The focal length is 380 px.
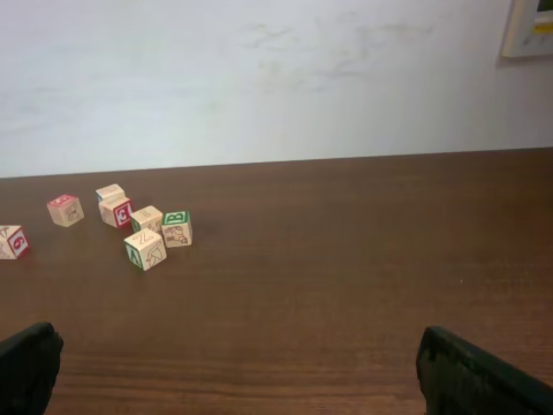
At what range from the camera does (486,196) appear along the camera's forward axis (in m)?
0.503

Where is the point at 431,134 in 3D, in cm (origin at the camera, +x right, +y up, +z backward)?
(24.1, 11.5, -61.5)

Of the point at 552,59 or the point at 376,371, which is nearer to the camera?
the point at 376,371

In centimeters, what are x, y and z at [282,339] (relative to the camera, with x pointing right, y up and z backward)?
(0.4, -10.8, -30.7)

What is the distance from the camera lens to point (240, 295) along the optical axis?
1.156 feet

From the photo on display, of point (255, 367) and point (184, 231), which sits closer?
point (255, 367)

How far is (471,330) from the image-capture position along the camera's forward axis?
0.314 m

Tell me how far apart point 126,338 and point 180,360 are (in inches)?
2.21

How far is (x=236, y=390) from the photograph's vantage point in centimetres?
26.6

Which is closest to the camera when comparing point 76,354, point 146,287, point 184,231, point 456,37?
point 76,354

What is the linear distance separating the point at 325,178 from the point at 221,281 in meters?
0.264

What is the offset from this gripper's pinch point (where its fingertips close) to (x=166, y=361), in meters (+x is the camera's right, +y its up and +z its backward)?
(-0.077, -0.087, -0.193)

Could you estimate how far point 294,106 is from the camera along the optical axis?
22.96 inches

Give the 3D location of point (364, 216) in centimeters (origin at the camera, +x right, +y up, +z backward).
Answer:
(10.6, -1.1, -47.0)

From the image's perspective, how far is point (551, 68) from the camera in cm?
57.0

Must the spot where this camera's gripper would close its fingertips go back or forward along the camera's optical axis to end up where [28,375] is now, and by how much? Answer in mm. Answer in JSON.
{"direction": "back", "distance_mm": 18}

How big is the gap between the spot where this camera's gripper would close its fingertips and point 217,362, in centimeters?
21.4

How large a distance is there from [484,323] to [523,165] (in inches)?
13.92

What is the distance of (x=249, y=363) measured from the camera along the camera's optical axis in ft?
0.941

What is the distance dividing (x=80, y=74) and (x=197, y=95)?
183 mm

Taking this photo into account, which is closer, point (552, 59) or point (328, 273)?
point (328, 273)

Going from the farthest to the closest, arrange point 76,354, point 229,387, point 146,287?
1. point 146,287
2. point 76,354
3. point 229,387

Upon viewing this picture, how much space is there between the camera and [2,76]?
0.538m

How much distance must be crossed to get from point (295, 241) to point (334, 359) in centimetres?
15.8

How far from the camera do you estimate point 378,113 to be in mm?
595

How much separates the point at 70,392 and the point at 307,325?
0.626 ft

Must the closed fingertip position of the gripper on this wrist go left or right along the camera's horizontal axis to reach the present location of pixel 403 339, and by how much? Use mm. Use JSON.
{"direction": "right", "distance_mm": 110}
